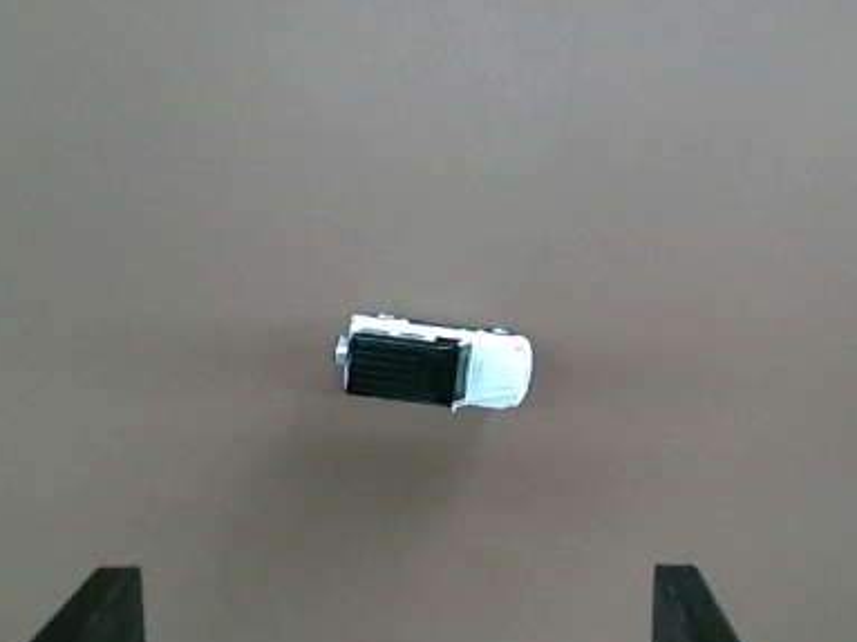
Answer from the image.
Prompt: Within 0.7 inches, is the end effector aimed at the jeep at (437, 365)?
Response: Nope.

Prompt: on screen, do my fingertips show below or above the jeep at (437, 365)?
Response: Below.

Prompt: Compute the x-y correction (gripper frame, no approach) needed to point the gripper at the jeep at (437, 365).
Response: Left by 0.1 inches; down by 1.7 inches.

